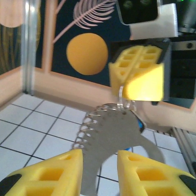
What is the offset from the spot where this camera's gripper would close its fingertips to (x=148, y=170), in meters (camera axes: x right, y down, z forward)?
(0.021, -0.002, -0.022)

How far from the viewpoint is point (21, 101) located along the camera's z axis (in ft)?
2.192

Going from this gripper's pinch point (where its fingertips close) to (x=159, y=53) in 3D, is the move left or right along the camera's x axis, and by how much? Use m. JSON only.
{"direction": "right", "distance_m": 0.054}

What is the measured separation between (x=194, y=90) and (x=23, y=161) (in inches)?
17.33

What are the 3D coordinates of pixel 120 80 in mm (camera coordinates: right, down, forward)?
(18, -14, 132)

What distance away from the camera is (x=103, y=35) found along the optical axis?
648 mm

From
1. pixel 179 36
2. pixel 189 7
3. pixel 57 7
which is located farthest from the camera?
pixel 57 7

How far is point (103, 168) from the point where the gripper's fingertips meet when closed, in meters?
0.418

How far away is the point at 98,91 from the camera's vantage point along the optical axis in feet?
2.474

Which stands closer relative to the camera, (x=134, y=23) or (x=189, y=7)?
(x=134, y=23)

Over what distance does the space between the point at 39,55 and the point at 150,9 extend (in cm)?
64.8

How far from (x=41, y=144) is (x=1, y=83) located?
29.7cm

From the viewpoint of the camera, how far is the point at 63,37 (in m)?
0.672

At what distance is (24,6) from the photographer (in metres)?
0.611

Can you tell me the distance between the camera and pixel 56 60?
721 millimetres

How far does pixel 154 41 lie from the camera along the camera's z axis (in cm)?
16.7

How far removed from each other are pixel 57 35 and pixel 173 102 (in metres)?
0.584

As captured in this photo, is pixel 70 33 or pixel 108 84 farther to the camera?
pixel 108 84

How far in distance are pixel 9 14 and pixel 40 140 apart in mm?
442

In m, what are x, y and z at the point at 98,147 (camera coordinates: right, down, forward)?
(0.001, 0.043, 0.143)

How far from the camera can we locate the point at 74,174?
67 mm

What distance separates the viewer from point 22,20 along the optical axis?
0.629m

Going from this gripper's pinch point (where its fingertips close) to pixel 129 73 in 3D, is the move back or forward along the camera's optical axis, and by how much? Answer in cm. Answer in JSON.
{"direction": "forward", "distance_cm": 4.3}

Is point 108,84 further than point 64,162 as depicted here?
Yes

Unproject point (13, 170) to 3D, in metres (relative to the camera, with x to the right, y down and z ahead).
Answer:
(-0.214, 0.185, 0.405)

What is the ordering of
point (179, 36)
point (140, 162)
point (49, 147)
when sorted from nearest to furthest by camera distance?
point (140, 162) < point (179, 36) < point (49, 147)

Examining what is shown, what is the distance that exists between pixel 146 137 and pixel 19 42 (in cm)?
64.6
